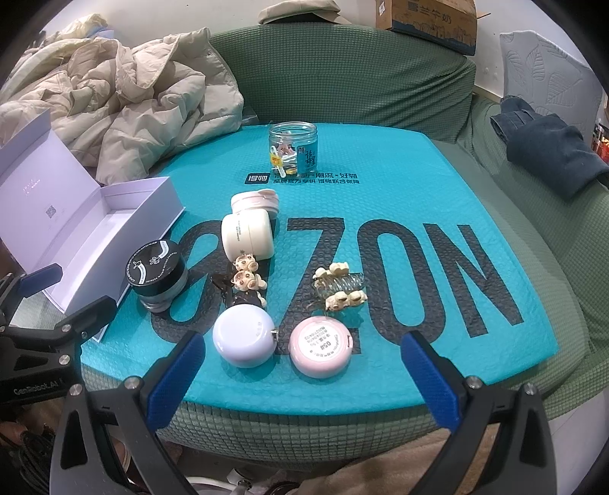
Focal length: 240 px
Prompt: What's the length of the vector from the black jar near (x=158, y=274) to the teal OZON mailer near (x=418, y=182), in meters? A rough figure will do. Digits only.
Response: 0.40

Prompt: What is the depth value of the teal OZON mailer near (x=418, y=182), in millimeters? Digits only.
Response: 352

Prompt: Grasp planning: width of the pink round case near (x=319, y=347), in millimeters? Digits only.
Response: 49

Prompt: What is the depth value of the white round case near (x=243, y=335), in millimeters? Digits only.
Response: 160

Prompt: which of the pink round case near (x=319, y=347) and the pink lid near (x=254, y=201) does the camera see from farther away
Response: pink lid

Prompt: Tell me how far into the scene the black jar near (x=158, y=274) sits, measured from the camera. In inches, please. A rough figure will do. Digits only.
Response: 7

